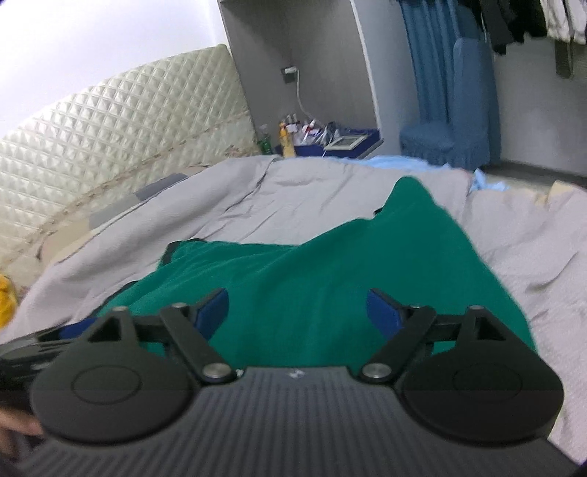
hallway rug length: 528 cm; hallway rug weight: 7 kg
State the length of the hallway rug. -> The hallway rug is 528 cm long.
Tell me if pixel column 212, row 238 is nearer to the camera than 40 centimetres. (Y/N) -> N.
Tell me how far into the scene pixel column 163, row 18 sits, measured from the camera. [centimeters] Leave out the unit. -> 81.6
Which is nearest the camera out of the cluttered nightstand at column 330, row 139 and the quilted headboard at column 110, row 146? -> quilted headboard
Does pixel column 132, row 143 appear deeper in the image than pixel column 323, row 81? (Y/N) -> N.
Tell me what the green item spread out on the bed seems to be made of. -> It seems to be made of soft fabric.
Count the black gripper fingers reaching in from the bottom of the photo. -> There are two black gripper fingers.
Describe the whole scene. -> A dark green cloth item lies spread out on a bed with a pale grey cover, with a black two-fingered gripper in the foreground. A cream quilted headboard is on the left, and small items and bottles sit on a surface beyond the bed. Further back are a blue chair and some clothes hanging at the upper right.
